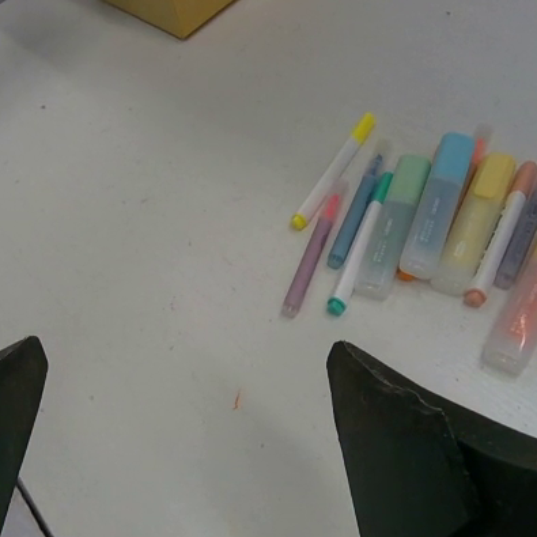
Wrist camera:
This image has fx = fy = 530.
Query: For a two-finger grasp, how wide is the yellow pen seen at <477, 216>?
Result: About 2.4cm across.
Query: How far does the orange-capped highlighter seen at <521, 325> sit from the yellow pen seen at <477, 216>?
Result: Roughly 8.4cm.
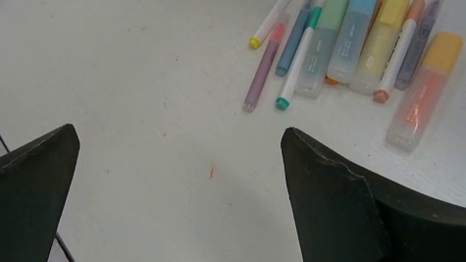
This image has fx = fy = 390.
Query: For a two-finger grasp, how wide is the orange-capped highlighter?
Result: About 2.2cm across.
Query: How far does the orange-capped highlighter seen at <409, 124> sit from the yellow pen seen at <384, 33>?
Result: Roughly 9.4cm.
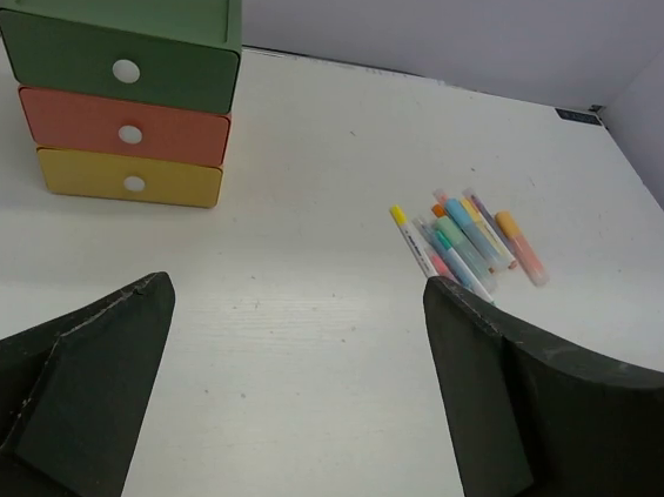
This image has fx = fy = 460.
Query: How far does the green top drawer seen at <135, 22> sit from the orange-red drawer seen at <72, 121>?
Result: Roughly 12.0cm.
